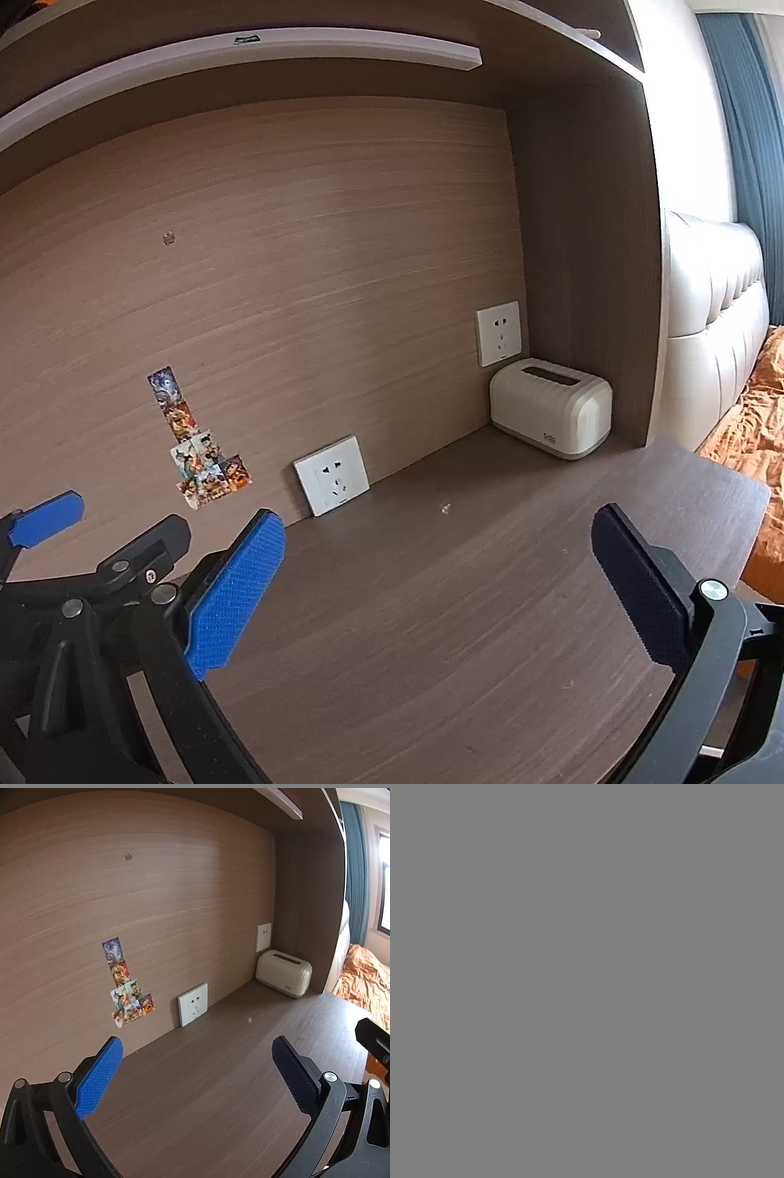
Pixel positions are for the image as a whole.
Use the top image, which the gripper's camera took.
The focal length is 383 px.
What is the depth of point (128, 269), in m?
0.257
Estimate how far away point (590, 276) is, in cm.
47.5
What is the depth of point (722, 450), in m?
0.765
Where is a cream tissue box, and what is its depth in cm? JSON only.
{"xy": [549, 410], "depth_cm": 49.1}
